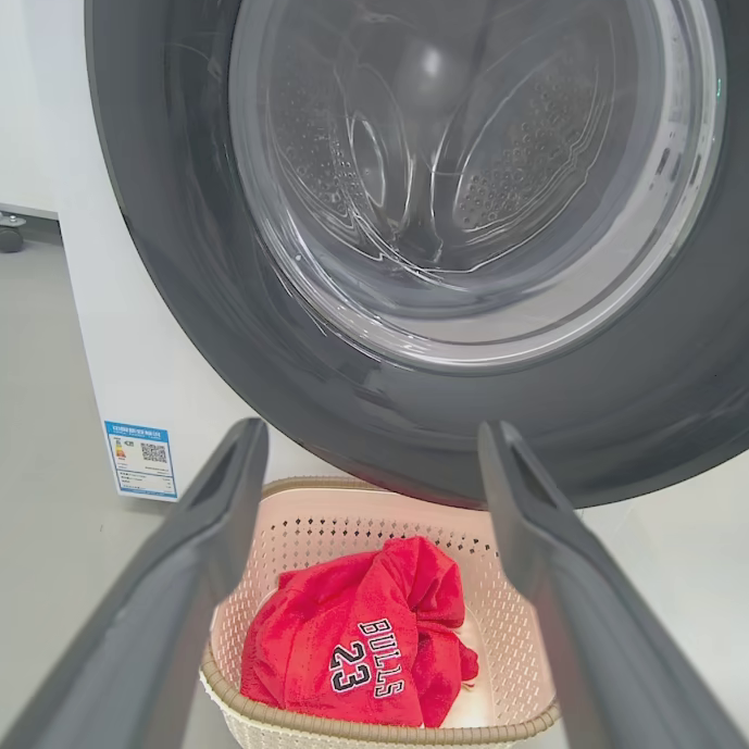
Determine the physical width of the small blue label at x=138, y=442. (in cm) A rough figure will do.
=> Best guess: 6 centimeters.
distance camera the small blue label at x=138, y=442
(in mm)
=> Roughly 525 millimeters.
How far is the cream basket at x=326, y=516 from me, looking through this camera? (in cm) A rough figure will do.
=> Looks like 49 centimeters.
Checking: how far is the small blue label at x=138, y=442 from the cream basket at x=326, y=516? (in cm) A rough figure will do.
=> About 20 centimeters.
